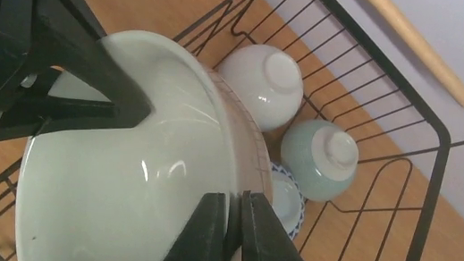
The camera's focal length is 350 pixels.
Please say if the white bowl seen at <265, 76> is on the left or right of the tool. Use a full sentence.
To reach the white bowl seen at <265, 76>, the hand has to go right.

Along the gripper's pointing direction, how far is the fingertip plane from the white bowl seen at <265, 76>? (Unit: cm) Use a full sentence.
To be level with the white bowl seen at <265, 76>, the gripper must still advance 31.3 centimeters.

